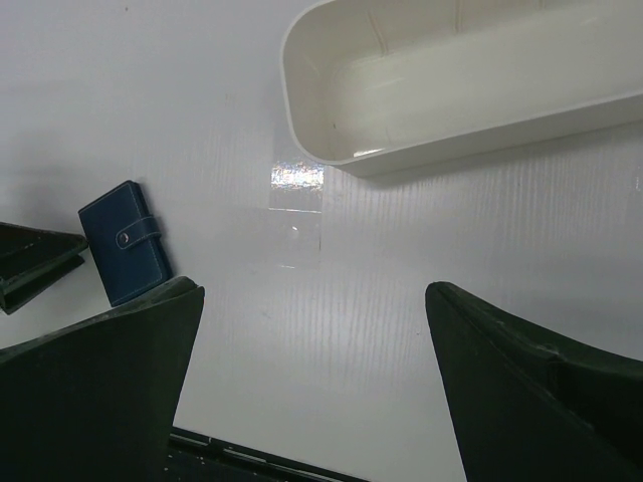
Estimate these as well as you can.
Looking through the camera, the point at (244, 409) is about 35.2cm away.
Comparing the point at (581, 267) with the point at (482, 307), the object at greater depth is the point at (581, 267).
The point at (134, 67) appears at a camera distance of 37.3cm.
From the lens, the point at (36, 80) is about 40.7cm away.
